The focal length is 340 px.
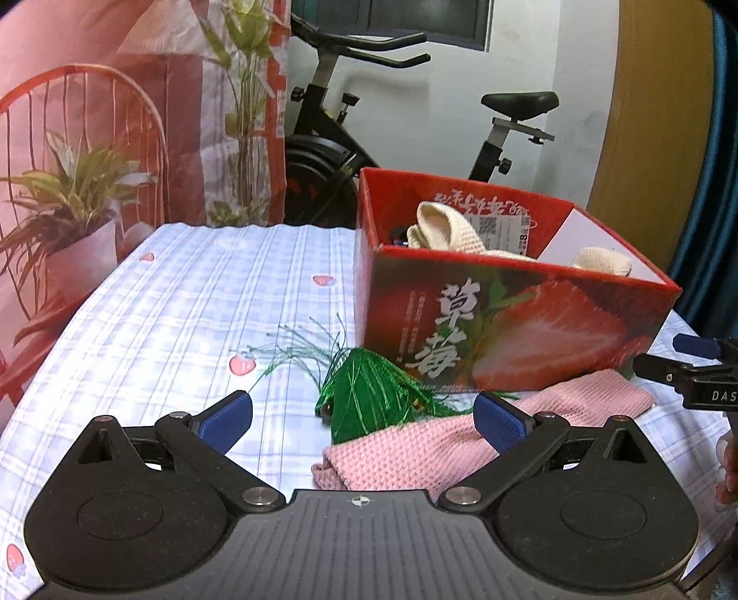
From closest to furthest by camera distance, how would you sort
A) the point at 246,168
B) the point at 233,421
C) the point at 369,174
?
1. the point at 233,421
2. the point at 369,174
3. the point at 246,168

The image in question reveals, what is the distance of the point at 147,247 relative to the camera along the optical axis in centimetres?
45.1

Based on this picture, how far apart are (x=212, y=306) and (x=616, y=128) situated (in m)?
0.89

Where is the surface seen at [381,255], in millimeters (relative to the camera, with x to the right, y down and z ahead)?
(11, -34, 205)

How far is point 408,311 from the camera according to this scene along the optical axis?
229 mm

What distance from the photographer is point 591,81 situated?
0.69 m

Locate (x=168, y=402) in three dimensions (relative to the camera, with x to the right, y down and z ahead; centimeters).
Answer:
(-15.7, 7.2, 24.2)

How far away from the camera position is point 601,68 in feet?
1.99

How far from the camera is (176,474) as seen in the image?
6.0 centimetres

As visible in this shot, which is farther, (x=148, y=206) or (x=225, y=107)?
(x=225, y=107)

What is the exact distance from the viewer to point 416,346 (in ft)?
0.81

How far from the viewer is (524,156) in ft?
3.78

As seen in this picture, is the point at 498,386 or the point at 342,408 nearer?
the point at 342,408

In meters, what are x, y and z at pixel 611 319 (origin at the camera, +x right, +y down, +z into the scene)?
(0.212, 0.005, 0.239)

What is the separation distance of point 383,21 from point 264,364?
1.48 metres

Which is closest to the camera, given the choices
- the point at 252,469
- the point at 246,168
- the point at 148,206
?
the point at 252,469

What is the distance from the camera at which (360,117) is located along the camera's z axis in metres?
1.19

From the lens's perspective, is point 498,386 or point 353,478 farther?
point 498,386

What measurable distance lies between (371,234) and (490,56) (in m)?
1.27

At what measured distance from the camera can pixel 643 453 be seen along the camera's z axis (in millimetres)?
63

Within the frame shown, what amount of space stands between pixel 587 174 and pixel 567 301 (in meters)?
0.82
